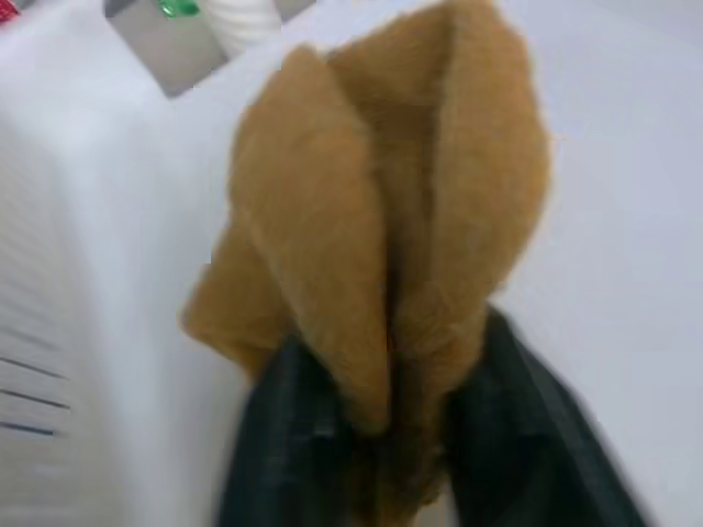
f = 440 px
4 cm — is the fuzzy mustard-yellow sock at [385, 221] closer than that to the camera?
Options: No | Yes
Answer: No
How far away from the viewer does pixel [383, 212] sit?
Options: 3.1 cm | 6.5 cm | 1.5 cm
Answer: 6.5 cm
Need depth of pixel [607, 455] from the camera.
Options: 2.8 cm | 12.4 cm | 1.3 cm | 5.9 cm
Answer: 5.9 cm
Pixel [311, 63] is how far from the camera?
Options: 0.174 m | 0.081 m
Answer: 0.081 m
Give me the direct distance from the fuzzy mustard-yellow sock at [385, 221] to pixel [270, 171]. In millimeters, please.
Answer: 19 mm
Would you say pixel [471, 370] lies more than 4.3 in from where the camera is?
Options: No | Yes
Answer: No
